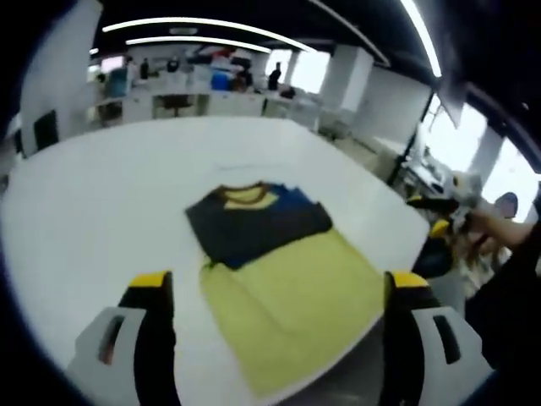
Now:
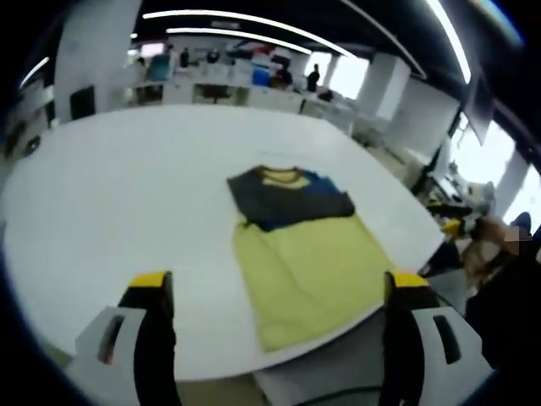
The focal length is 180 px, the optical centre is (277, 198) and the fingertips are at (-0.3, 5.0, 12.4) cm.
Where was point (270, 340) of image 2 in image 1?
[259, 385]
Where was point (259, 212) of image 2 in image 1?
[225, 246]
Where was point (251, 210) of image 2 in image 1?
[215, 245]
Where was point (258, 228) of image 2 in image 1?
[225, 267]
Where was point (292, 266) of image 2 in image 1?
[269, 304]
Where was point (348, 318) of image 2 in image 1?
[340, 348]
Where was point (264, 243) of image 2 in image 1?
[234, 283]
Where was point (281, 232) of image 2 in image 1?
[252, 266]
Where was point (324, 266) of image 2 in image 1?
[305, 297]
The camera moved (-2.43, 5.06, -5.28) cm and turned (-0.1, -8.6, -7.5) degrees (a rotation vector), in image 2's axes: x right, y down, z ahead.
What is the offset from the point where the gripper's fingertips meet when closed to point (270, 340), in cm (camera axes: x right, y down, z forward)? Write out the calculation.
Same point in image 1: (259, 385)
Lens distortion: too large to triangulate
Estimated depth ~ 20.4 cm
Right of the camera ~ -1.1 cm
Down from the camera ~ 20.8 cm
From the fingertips = (right, down, depth) - fingertips = (-1.1, 20.8, 20.4) - (-0.3, 5.0, 12.4) = (-0.8, 15.8, 8.0) cm
If I closed now, would that point be between the fingertips? no
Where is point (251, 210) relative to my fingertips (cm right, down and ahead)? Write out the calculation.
Same point in image 1: (215, 245)
Lens distortion: too large to triangulate
Estimated depth ~ 38.3 cm
Right of the camera = (x - centre x) * depth / focal length = (251 - 277) * 38.3 / 180 = -5.5 cm
Down from the camera = (y - centre y) * depth / focal length = (210 - 198) * 38.3 / 180 = 2.6 cm
From the fingertips = (right, down, depth) - fingertips = (-5.5, 2.6, 38.3) - (-0.3, 5.0, 12.4) = (-5.2, -2.4, 25.9) cm
If I closed now, would that point be between the fingertips? no
